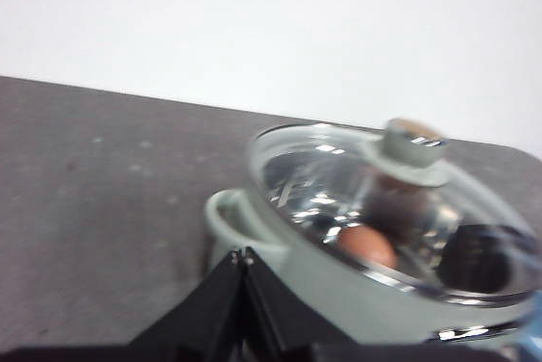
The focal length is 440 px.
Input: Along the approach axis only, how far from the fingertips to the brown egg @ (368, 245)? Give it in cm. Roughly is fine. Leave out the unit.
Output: 21
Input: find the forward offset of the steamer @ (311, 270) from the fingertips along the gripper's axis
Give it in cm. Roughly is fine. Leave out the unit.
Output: 12
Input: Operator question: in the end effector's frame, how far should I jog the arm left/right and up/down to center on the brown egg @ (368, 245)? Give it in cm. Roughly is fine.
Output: 11 right, 12 down
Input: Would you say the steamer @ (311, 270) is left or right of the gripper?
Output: right
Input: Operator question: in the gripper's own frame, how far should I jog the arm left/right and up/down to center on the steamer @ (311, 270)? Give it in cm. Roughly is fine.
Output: 4 right, 8 down
